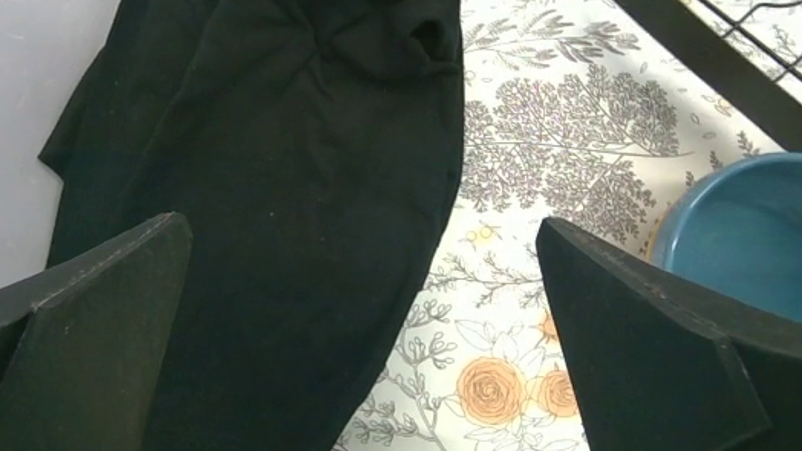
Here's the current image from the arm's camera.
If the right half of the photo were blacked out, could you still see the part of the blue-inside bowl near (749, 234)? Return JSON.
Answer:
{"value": "no"}
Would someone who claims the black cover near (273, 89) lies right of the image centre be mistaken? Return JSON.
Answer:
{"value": "yes"}
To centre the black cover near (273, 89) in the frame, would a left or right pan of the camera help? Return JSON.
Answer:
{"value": "left"}
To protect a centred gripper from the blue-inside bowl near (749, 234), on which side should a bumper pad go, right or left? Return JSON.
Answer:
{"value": "right"}
